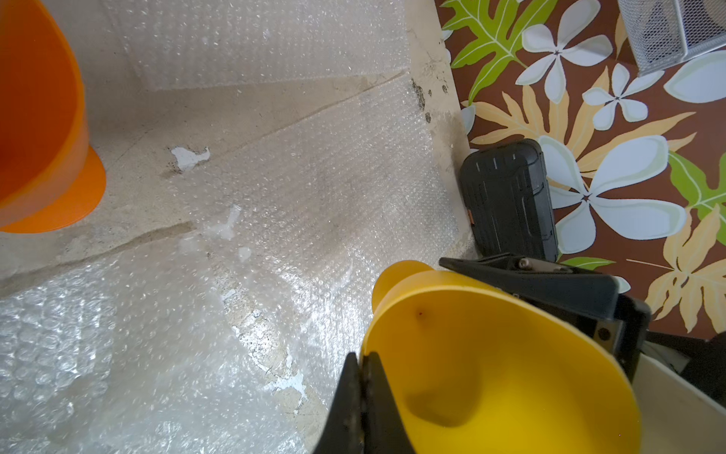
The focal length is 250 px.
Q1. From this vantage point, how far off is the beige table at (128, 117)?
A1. I'd say 207 millimeters.

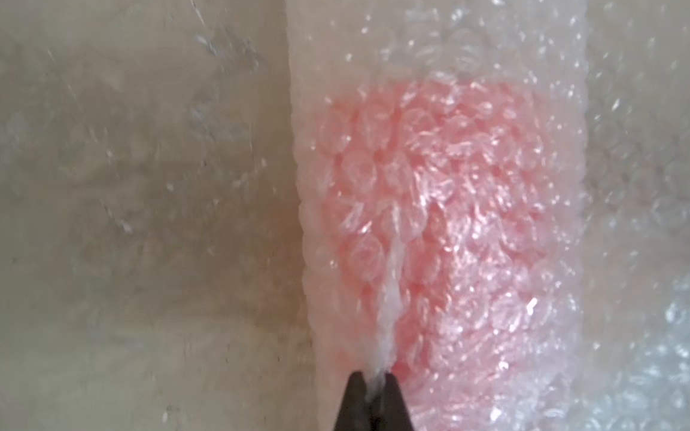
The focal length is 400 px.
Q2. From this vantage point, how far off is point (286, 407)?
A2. I'd say 187 millimeters.

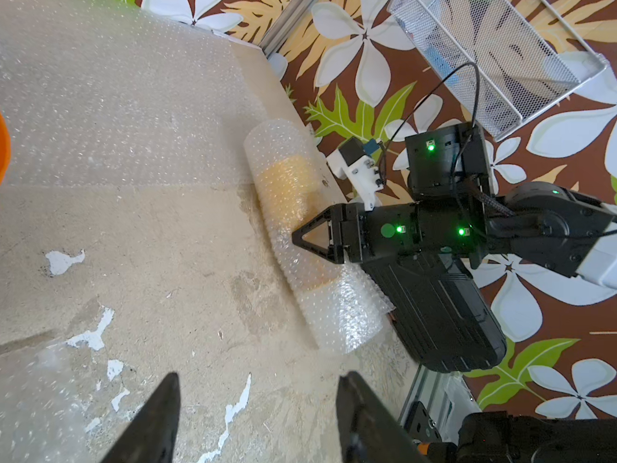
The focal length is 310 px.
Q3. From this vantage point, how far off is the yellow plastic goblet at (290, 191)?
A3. I'd say 428 millimeters.

